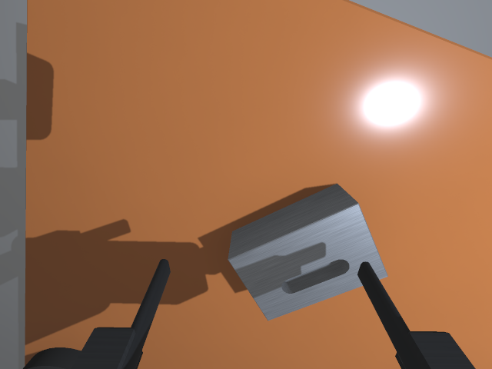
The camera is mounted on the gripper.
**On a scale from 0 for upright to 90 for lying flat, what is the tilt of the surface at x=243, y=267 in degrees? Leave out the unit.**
90

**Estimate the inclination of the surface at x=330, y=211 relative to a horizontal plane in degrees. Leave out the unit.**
89

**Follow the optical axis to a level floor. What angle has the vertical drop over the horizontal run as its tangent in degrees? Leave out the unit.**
71

